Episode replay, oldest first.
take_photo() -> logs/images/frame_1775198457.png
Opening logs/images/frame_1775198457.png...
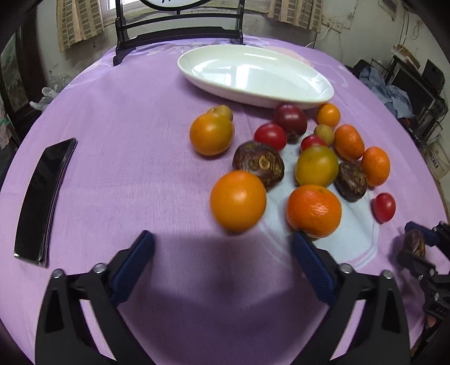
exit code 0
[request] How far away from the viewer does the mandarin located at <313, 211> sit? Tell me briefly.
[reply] Looks like 9.8 cm.
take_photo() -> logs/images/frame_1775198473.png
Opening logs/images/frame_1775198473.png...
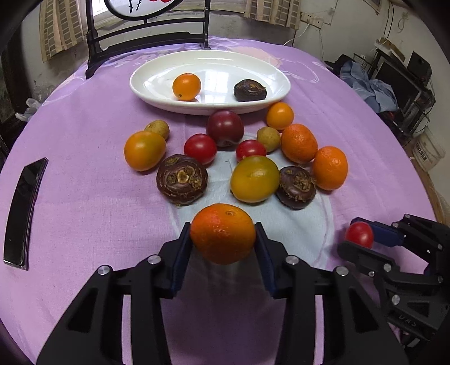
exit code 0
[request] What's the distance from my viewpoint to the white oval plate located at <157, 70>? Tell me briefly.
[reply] I'd estimate 25.6 cm.
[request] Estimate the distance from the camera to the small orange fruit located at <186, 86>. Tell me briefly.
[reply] 19.0 cm or so.
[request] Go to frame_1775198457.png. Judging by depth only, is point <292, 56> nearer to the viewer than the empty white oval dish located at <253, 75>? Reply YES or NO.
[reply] NO.
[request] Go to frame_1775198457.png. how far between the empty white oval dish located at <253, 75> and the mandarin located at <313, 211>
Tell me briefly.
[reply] They're about 25.3 cm apart.
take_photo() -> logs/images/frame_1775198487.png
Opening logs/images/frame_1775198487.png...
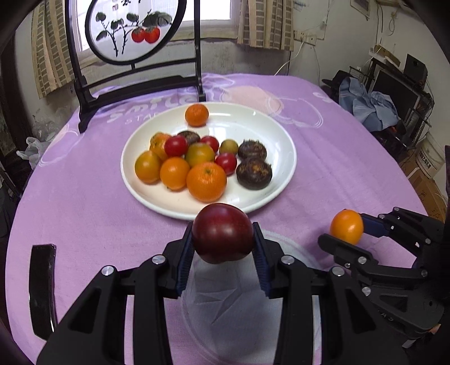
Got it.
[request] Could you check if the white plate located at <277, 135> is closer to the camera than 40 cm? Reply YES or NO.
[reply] YES.
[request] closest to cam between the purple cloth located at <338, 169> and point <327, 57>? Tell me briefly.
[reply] The purple cloth located at <338, 169> is closer.
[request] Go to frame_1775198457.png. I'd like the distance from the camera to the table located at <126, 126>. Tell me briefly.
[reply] 17.1 cm or so.
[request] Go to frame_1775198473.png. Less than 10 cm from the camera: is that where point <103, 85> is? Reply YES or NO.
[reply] NO.
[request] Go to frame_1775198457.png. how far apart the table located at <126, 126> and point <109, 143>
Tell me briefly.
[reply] 2.9 cm or so.
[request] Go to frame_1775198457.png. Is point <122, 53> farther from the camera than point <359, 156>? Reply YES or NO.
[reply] YES.
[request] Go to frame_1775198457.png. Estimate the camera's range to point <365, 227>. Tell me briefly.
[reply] Point <365, 227> sits about 12.4 cm away.
